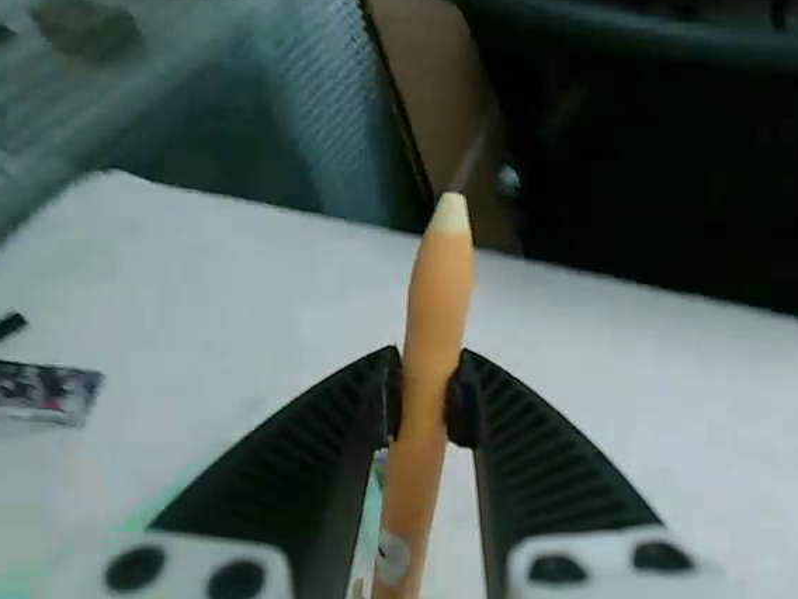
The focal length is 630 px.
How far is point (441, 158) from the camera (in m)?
1.29
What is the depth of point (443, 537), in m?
0.38
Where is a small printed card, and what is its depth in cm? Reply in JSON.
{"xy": [41, 390], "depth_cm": 47.6}
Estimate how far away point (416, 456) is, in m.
0.14
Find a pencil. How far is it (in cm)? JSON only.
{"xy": [432, 331], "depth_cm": 13.4}
